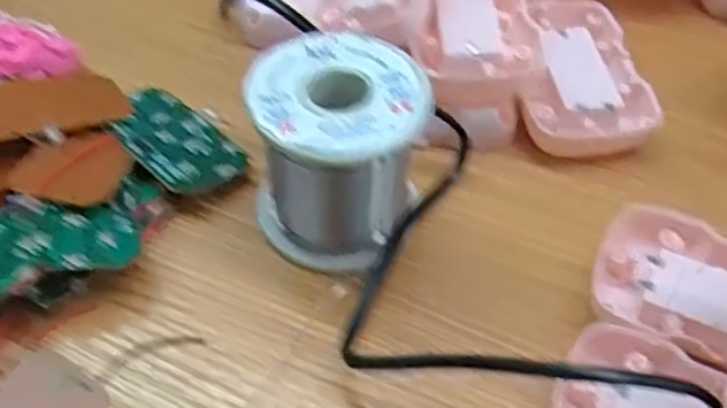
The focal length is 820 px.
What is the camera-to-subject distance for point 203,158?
333 mm

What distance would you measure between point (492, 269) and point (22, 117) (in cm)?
19.6

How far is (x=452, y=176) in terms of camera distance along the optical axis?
0.334m

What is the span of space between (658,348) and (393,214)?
0.104 m

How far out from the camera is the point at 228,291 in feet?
0.993

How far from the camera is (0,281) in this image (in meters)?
0.281

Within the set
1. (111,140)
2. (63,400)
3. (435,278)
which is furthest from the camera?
(111,140)

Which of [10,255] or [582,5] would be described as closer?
[10,255]

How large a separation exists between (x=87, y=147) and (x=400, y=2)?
0.462 ft

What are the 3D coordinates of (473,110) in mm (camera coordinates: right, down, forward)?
(45, -38, 338)

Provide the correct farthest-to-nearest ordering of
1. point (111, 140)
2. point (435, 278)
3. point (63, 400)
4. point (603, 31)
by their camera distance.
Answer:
1. point (603, 31)
2. point (111, 140)
3. point (435, 278)
4. point (63, 400)

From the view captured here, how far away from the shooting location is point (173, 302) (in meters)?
0.298

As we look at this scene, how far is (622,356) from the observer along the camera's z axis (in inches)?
10.61

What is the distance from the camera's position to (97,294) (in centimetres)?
29.4

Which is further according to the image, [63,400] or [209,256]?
[209,256]

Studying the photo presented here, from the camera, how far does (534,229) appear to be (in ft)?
1.059

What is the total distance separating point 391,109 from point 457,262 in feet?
0.224

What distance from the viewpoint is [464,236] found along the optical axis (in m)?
0.316

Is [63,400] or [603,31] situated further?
[603,31]

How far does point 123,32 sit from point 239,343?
395 mm

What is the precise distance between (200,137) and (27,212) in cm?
7.7

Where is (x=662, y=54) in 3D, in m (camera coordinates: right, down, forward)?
(0.143, -0.071, 0.397)

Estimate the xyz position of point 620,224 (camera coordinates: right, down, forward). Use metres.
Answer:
(0.096, 0.008, 0.307)
